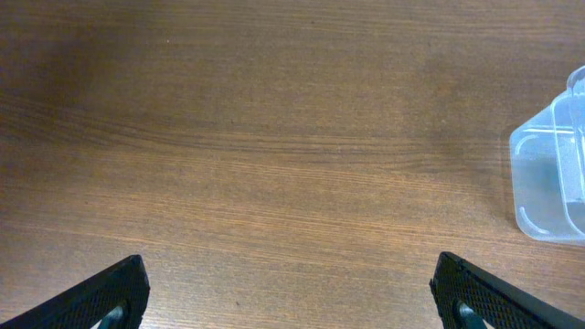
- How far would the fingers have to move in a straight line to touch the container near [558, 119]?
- 26.3 cm.
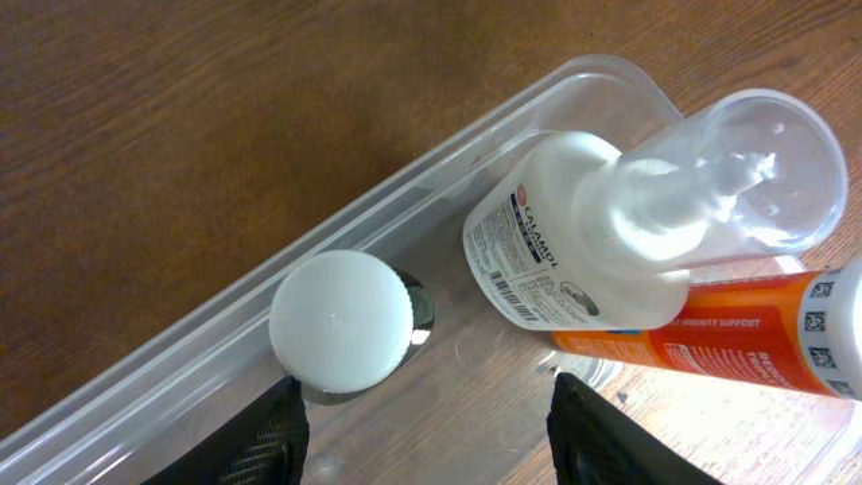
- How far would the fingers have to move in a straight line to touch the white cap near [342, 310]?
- 2.7 cm.
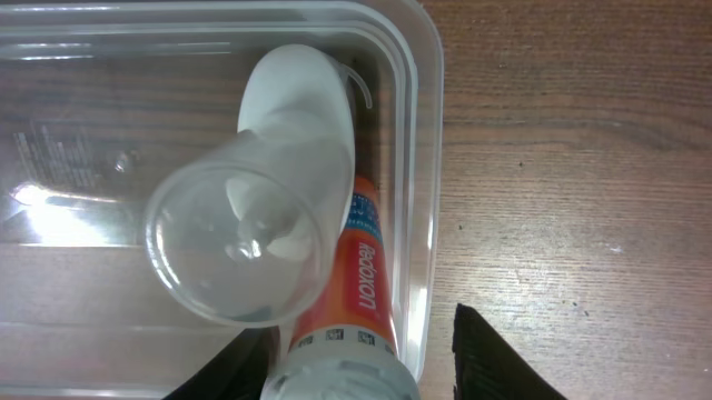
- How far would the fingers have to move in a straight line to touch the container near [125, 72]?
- 18.7 cm.
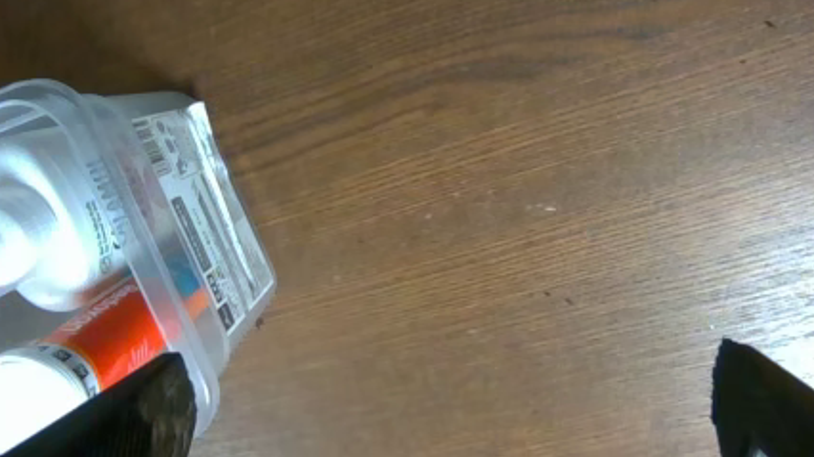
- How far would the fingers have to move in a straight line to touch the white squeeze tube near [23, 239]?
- 15.6 cm.
